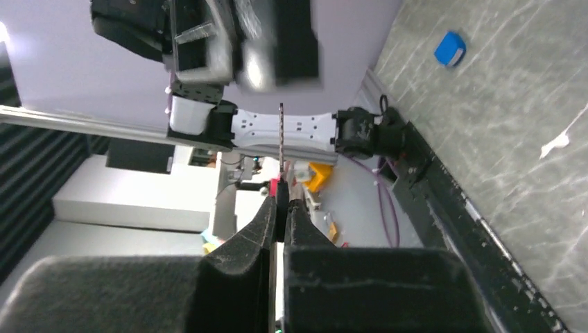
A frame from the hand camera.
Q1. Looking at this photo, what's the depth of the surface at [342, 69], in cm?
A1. 80.3 centimeters

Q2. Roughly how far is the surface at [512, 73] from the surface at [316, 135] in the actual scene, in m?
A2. 0.301 meters

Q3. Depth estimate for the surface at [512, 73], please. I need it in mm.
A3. 382 millimeters

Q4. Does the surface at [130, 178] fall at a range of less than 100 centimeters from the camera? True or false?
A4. false

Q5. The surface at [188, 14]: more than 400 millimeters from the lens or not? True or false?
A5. false

